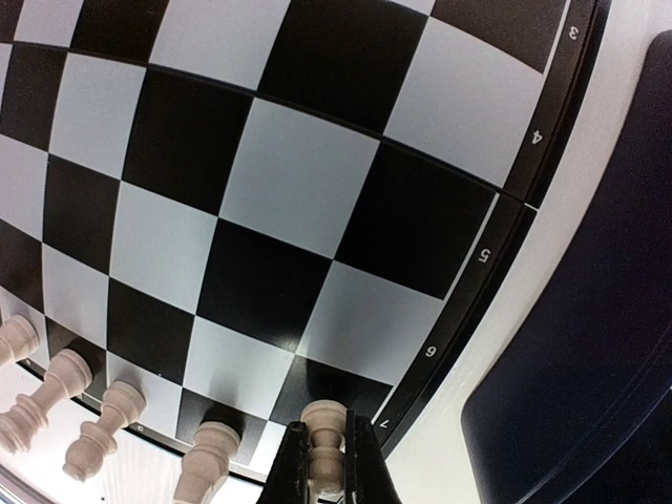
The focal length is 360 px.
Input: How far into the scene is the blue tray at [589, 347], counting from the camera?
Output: 76 mm
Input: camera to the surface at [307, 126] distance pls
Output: 81 mm
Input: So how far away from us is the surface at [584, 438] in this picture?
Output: 64 mm
